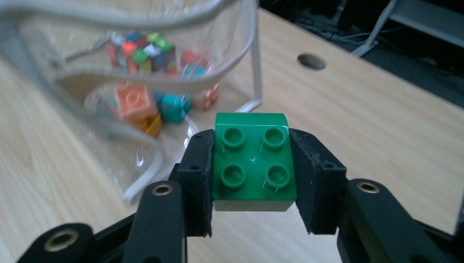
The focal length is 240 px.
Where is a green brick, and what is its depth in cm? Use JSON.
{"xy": [253, 176], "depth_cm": 8.7}
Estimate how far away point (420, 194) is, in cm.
26.0
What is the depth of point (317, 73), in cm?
38.4
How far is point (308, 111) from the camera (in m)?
0.32
